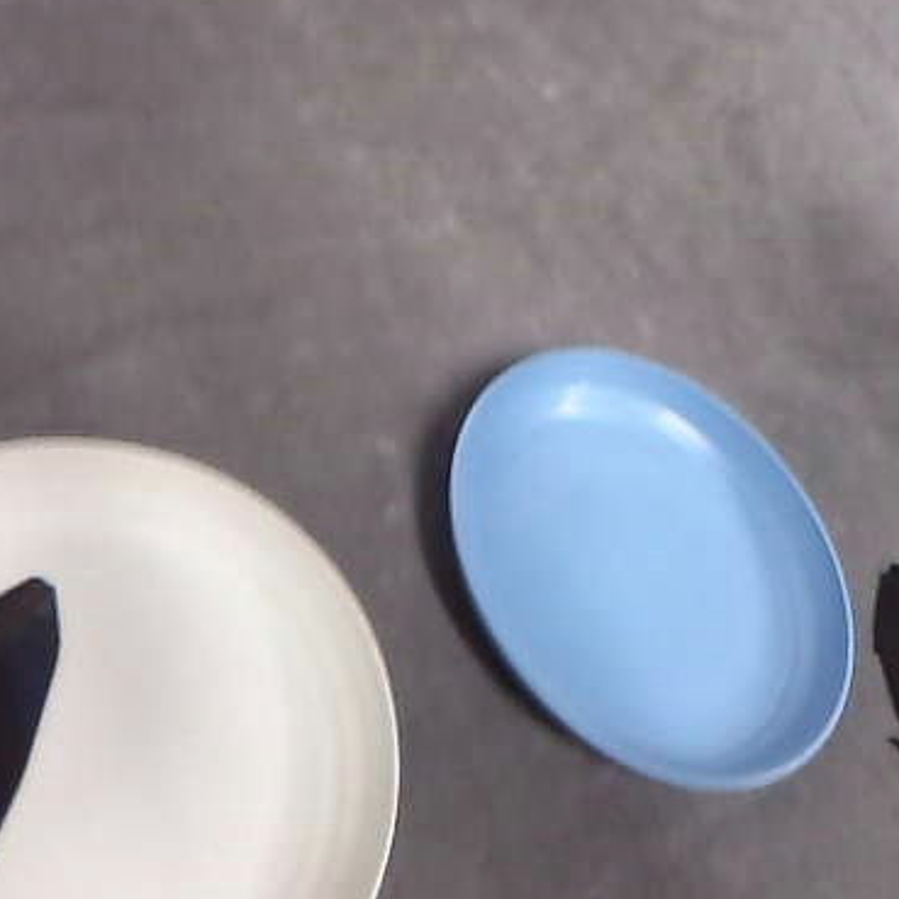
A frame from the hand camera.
**Question:** how wide would u say the blue plate @ (649, 561) is
**Answer:** I'd put it at 20.2 cm.

**Question:** Which is the far one, the blue plate @ (649, 561) or the white plate @ (135, 690)?
**Answer:** The blue plate is deeper.

